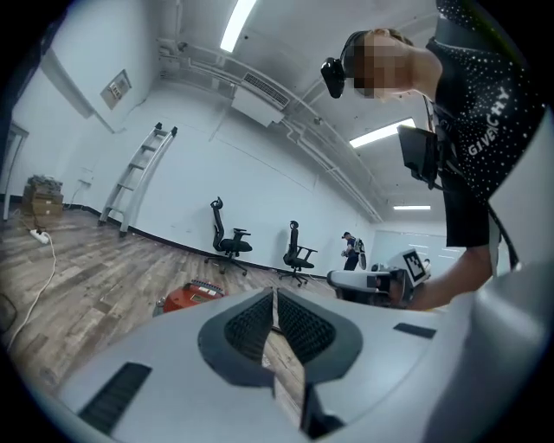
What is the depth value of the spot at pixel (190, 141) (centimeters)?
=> The camera is 196.4 cm from the spot at pixel (190, 141).
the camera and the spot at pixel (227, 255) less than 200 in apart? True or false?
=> True.
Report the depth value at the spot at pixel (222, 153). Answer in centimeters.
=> Depth: 229.1 cm.
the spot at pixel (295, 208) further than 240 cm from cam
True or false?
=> True.
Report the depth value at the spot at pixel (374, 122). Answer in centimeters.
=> It's roughly 213.0 cm from the lens.
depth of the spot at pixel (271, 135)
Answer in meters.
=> Roughly 2.786 m.
